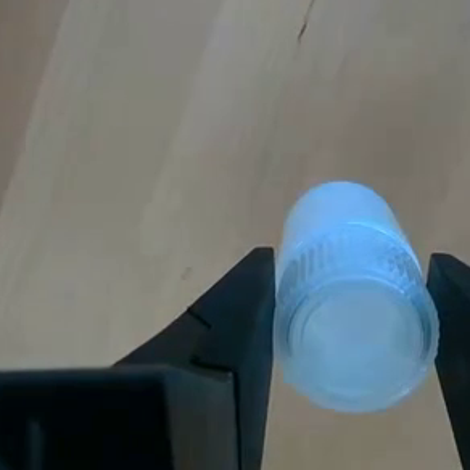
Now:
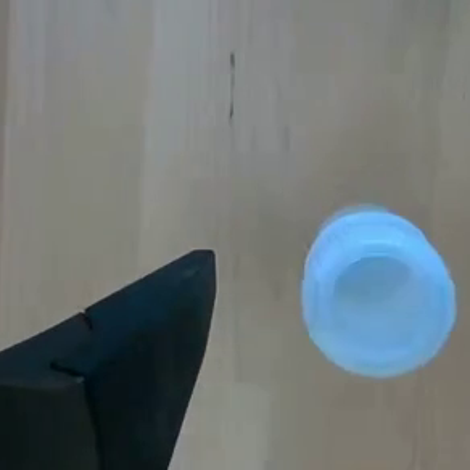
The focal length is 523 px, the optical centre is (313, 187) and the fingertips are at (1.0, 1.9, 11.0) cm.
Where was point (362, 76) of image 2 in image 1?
[432, 41]
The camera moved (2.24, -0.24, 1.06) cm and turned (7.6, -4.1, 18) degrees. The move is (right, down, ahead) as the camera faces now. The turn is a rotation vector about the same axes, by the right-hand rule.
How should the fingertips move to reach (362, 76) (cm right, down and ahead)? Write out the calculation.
Match in image 1: (432, 41)
Lens distortion: small
Corrected for the turn = (432, 41) rotated by (-7.6, 4.1, -18) degrees = (427, 76)
Parallax in x = 427 - 362 = 65 px
Pixels from centre = 427 - 313 = 114 px
Depth = (focal length × move right - pixels from centre × move ahead) / parallax = (523 × 2.24 - 114 × 1.06) / 65 = (1171.52 - 120.84) / 65 = 1050.68 / 65 = 16.2 cm
Right of the camera = (x - centre x) × depth / focal length = (362 - 313) × 16.2 / 523 = 1.5 cm
Down from the camera = (y - centre y) × depth / focal length = (76 - 187) × 16.2 / 523 = -3.4 cm
Offset = (right, down, depth) - fingertips = (1.5, -3.4, 16.2) - (1.0, 1.9, 11.0) = (0.5, -5.3, 5.2) cm
Between the fingers? no
